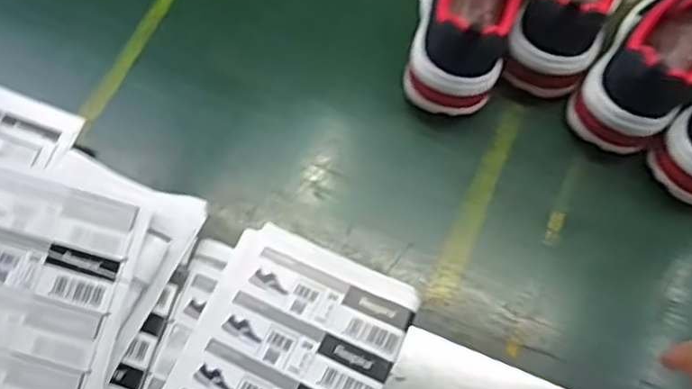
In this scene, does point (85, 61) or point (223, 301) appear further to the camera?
point (85, 61)

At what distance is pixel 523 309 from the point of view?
0.56 m

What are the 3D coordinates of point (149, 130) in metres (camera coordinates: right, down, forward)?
(-0.193, -0.062, 0.624)

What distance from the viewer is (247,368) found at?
18.04 inches

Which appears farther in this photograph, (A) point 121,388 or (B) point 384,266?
(B) point 384,266

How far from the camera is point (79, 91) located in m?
0.64

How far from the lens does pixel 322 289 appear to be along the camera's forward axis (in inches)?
19.53

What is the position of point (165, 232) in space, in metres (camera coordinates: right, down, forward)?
(-0.139, 0.029, 0.484)

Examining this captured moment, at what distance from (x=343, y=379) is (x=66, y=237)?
227 mm

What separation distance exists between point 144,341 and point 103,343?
32 millimetres

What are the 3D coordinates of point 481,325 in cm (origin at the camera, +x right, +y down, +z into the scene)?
(10.3, 10.6, 54.1)

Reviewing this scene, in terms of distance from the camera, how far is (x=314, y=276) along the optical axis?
50.1 cm

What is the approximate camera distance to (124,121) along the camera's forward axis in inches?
23.94

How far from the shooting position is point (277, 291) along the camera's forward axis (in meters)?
0.49

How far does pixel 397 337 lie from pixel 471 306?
0.09m

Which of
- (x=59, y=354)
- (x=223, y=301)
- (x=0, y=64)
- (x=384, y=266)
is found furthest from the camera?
(x=0, y=64)

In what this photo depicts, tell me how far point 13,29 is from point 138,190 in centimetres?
26.5

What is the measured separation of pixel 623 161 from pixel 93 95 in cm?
48.3

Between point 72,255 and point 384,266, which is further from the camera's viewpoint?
point 384,266

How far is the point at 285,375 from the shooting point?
18.00 inches

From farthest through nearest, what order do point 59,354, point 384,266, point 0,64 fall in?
point 0,64 → point 384,266 → point 59,354

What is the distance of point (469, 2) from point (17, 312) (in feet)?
1.48

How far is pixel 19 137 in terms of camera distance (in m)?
0.53
